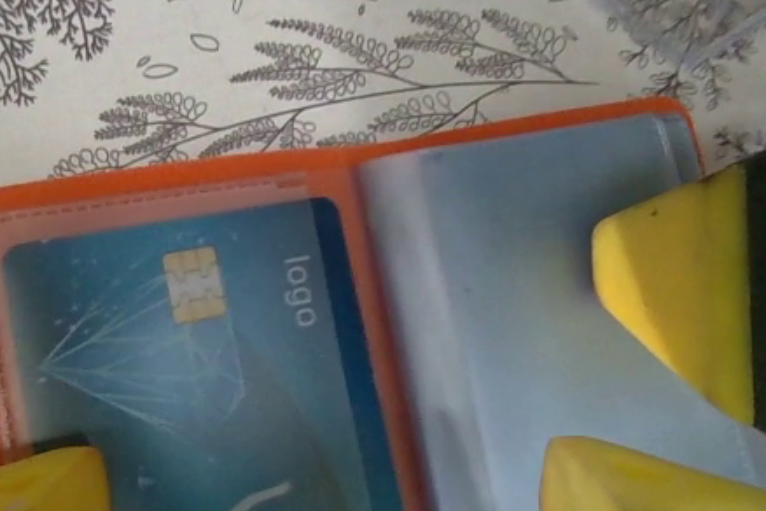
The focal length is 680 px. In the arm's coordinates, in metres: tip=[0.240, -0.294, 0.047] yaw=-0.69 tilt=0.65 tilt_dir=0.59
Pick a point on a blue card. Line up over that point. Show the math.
Blue card: pixel (194, 347)
Where the gripper would land: (305, 458)
Error right in the image ≈ -0.017 m
Error up in the image ≈ 0.017 m
Image right, in the arm's axes = (cos(yaw), sin(yaw)) = (cos(-0.69), sin(-0.69)) = (0.771, -0.637)
Image up, in the arm's axes = (-sin(yaw), cos(yaw)) = (0.637, 0.771)
Move = error right * image right + error up * image up = -0.017 * (0.771, -0.637) + 0.017 * (0.637, 0.771) = (-0.002, 0.024) m
Goal = tip + move = (0.240, -0.294) + (-0.002, 0.024) = (0.238, -0.270) m
Distance to move = sqrt((-0.002)^2 + 0.024^2) = 0.024 m
Lined up before moving (within 0.02 m)? 0.024 >= 0.02, so no
